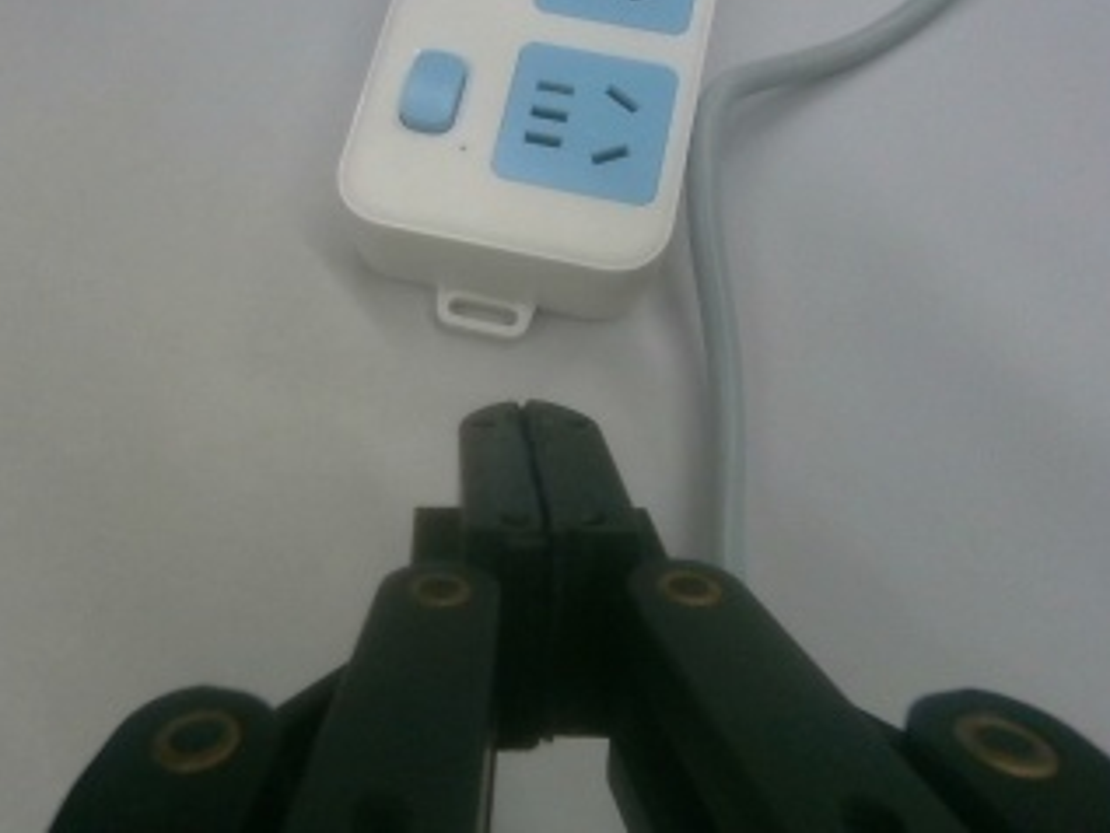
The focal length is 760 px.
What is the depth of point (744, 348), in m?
0.176
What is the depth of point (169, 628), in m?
0.165
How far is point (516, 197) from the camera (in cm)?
15.5
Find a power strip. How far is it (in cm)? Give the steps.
Position in the image: (512, 159)
Edge pixels: (341, 164), (684, 164)
Apparent size = 684 - 341 = 343 px
Physical size ≈ 7.1 cm
Depth = focal length * physical size / apparent size = 760 * 7.1 / 343 = 15.7 cm
